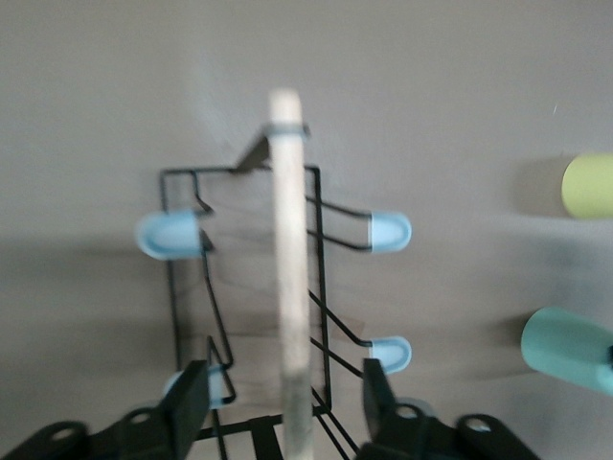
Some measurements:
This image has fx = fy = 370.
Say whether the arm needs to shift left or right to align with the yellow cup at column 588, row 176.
Right
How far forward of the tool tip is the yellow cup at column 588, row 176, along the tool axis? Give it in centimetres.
24.1 centimetres
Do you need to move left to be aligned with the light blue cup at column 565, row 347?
No
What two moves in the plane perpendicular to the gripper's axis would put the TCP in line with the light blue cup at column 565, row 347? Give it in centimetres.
27.0 centimetres right, 7.1 centimetres down
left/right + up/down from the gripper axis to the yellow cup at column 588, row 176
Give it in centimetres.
30.9 centimetres right, 10.3 centimetres up
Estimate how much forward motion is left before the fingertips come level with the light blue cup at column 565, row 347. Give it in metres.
0.204 metres
